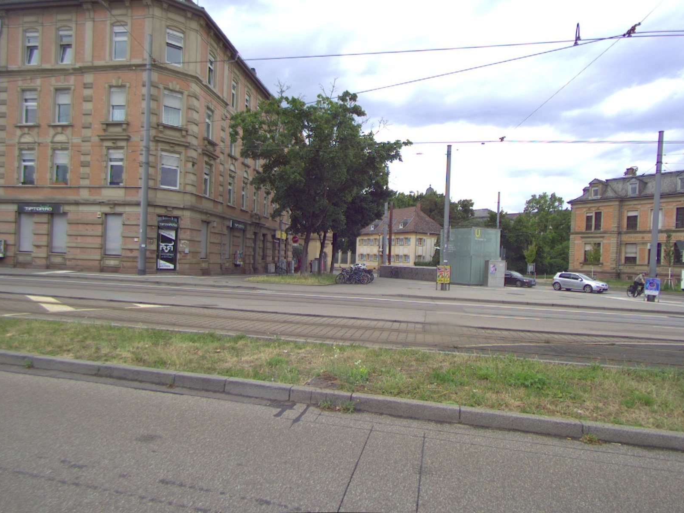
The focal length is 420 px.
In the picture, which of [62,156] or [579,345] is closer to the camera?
[579,345]

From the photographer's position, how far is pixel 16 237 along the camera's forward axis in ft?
84.3

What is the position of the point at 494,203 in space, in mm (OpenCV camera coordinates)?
(23895, -7935, 66373)

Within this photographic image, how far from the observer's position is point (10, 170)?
83.6ft

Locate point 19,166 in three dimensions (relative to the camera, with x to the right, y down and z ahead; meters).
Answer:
(-19.88, -5.34, 25.69)

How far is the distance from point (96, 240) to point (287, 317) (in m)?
20.0

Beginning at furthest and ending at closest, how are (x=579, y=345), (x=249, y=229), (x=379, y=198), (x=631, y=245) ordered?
(x=631, y=245), (x=379, y=198), (x=249, y=229), (x=579, y=345)

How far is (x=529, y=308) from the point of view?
14.1m

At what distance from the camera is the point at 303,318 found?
928cm

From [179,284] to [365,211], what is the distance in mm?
21764

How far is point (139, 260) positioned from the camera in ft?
75.6

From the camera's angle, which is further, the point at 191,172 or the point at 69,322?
the point at 191,172

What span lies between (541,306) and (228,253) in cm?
2339

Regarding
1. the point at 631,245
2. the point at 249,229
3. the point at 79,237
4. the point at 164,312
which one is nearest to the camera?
the point at 164,312

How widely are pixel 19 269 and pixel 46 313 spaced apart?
1744 cm

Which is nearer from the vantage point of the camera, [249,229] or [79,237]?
[79,237]

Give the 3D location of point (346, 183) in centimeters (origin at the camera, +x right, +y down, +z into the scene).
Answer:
(26, -446, 2666)

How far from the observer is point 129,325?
6.89m

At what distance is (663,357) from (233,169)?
2982 centimetres

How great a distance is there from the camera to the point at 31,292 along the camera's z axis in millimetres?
11971

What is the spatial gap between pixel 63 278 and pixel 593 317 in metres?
20.3

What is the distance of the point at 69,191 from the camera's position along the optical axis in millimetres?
24893

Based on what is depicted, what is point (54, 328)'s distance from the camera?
6322mm
